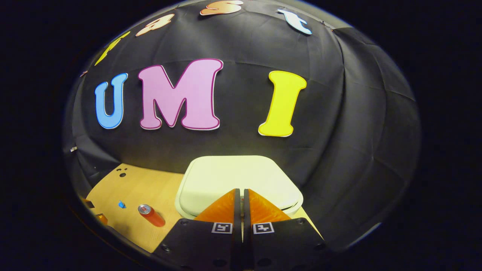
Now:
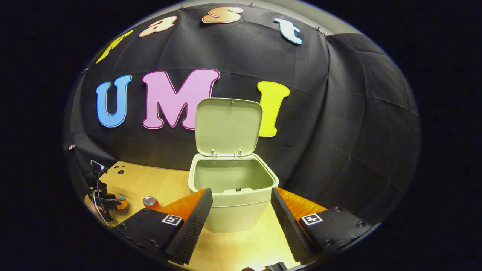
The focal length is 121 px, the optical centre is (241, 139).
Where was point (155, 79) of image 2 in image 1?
[151, 75]
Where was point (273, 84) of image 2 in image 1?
[287, 74]
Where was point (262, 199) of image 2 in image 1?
hidden
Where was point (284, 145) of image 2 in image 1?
[301, 146]
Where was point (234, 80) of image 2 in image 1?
[241, 71]
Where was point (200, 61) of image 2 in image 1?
[199, 52]
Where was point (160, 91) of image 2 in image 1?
[157, 87]
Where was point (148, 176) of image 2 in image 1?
[150, 180]
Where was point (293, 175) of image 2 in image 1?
[310, 179]
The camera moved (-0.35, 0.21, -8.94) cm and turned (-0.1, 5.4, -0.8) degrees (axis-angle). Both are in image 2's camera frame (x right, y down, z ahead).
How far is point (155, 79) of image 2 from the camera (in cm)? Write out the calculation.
Match in image 1: (151, 75)
Lens distortion: too large to triangulate
Estimated depth ≈ 36.0 cm
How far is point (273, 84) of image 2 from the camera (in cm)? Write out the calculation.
Match in image 1: (287, 74)
Lens distortion: too large to triangulate
Estimated depth ≈ 47.0 cm
